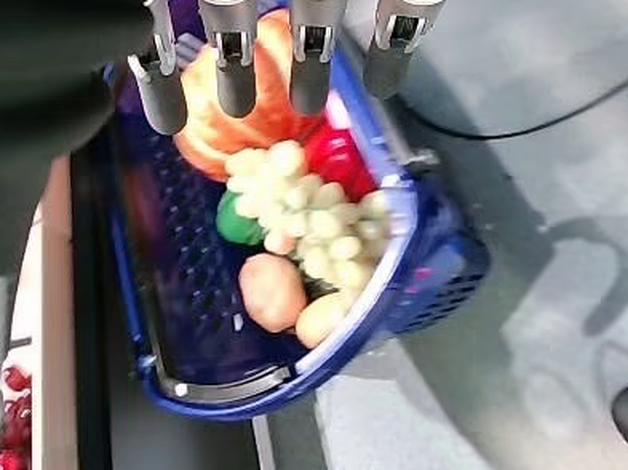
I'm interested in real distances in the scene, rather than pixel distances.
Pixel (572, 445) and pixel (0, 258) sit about 0.668 m from each other.
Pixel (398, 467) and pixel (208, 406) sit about 0.395 m from each other.
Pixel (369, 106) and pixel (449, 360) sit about 0.437 m from each other.
